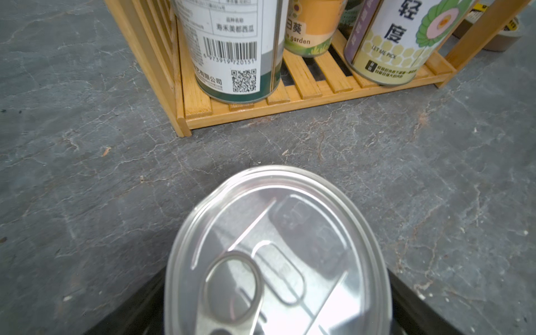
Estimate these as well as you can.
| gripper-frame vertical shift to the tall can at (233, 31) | 0.102 meters up. |
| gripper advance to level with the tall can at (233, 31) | 0.062 meters. |
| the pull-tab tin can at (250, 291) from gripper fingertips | 0.031 meters. |
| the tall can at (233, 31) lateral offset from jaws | 0.021 meters left. |
